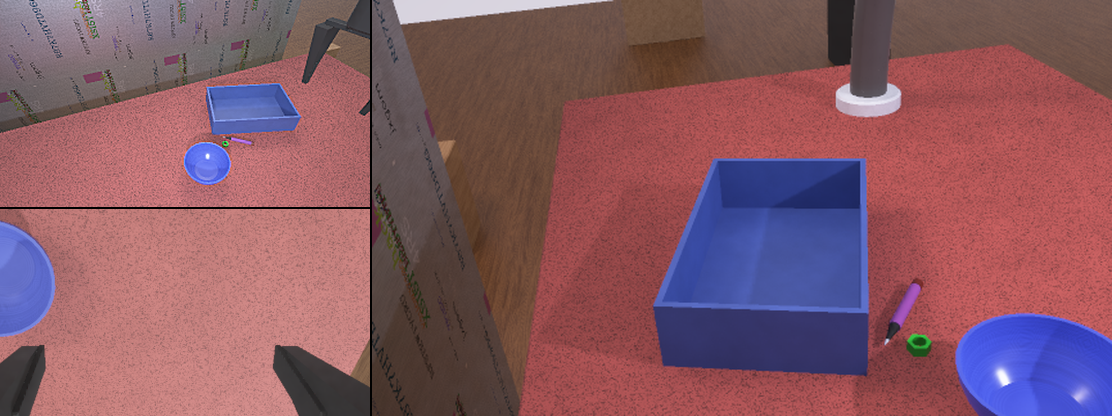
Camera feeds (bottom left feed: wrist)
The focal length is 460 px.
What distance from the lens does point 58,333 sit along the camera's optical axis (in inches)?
18.55

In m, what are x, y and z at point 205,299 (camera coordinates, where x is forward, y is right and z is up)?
(0.470, 0.020, 0.014)

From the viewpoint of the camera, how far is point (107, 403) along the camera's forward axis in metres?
0.52

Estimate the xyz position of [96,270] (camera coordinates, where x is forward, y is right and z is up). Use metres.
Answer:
(0.445, -0.087, 0.042)

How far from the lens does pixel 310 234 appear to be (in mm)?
450

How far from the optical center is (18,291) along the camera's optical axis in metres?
0.44

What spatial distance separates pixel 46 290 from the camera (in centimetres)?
42.4

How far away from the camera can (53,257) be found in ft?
1.43

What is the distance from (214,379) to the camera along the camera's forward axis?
1.683ft

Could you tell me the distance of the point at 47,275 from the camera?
0.42m

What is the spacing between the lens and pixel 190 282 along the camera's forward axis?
0.46m
